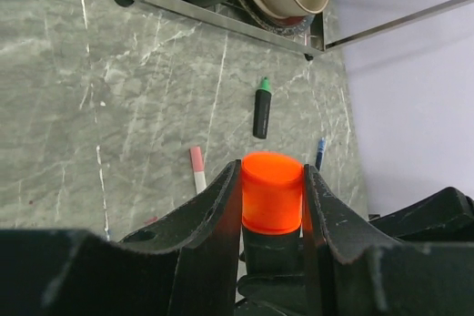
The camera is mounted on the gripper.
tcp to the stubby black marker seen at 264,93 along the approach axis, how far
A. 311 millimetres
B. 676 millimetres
A.
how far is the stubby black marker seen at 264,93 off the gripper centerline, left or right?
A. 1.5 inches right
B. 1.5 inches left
B.
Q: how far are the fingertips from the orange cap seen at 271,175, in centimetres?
0.5 centimetres
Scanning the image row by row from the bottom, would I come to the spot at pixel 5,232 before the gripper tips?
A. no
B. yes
B.
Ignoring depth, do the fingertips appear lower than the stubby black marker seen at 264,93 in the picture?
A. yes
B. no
A.
